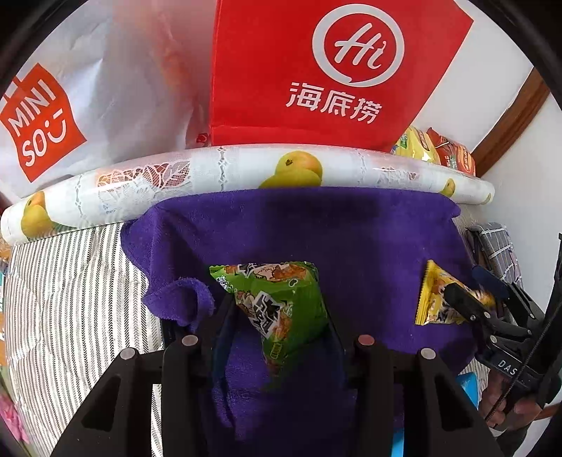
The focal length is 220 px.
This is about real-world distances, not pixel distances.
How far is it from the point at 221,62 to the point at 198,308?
0.172 meters

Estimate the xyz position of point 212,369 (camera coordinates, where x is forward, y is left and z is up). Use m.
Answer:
(0.063, 0.022, -0.043)

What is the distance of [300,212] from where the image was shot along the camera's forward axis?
0.181 metres

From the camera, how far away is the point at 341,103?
0.163m

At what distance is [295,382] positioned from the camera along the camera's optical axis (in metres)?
0.132

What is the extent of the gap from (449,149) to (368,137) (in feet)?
0.914

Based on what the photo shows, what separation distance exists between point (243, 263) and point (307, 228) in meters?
0.064

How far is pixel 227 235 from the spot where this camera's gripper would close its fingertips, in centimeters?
6.6

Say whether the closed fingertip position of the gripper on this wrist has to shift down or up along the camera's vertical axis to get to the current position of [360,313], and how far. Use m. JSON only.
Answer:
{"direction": "down", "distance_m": 0.024}

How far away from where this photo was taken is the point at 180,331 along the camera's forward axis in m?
0.112

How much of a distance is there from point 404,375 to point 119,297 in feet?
0.625

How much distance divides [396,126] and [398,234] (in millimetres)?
125

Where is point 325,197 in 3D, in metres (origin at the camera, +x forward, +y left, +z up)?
(0.181, -0.043, 0.041)

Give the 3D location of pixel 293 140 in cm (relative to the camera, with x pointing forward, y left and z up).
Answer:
(19.7, -1.7, 10.4)

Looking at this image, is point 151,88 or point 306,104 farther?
point 306,104

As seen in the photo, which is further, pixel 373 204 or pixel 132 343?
pixel 373 204

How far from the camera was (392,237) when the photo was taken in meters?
0.212

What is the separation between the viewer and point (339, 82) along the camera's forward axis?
14.1 cm

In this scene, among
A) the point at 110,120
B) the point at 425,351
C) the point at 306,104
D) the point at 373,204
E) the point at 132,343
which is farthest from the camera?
the point at 373,204

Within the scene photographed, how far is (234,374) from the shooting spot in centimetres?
12.6

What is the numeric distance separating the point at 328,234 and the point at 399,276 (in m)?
0.088

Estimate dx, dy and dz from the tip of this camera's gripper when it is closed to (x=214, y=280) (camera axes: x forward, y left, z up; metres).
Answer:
(0.016, 0.044, 0.009)

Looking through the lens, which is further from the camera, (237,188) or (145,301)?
(237,188)

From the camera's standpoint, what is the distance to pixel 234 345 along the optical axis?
13.6 cm

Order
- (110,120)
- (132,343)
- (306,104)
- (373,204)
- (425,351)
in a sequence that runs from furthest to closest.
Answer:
(373,204) > (306,104) > (132,343) > (110,120) > (425,351)

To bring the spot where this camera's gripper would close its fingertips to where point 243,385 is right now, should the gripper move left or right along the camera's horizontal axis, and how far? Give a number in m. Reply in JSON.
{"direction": "left", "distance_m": 0.022}

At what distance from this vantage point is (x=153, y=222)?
0.430 ft
